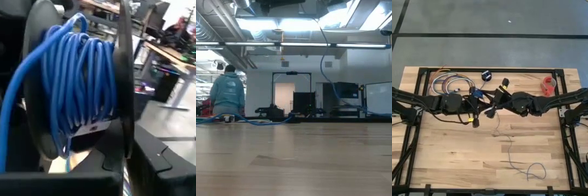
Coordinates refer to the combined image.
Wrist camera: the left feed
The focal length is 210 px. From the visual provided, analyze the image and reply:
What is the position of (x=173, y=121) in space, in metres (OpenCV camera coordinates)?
(1.075, 0.329, 2.959)

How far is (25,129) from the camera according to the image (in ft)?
0.327

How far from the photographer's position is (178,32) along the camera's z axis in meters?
3.639

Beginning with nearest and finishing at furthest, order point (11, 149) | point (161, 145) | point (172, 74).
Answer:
point (161, 145) < point (11, 149) < point (172, 74)

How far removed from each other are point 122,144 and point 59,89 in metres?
0.036

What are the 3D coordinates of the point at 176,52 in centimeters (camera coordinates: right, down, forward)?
(131.7, -76.5, 347.7)

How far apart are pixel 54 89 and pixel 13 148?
33 mm

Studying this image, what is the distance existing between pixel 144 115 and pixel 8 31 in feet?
9.242

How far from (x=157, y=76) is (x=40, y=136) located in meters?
3.513

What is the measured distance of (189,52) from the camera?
3.387m

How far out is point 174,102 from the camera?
3451 millimetres

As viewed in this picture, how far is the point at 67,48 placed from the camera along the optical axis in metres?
0.090

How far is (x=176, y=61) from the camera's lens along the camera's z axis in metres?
2.963

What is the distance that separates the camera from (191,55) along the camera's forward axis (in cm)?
333.7

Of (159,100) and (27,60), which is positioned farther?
(159,100)

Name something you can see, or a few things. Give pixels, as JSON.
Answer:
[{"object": "spool", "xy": [123, 56]}]

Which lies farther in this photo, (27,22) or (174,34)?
(174,34)

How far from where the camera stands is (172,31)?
376.2 cm
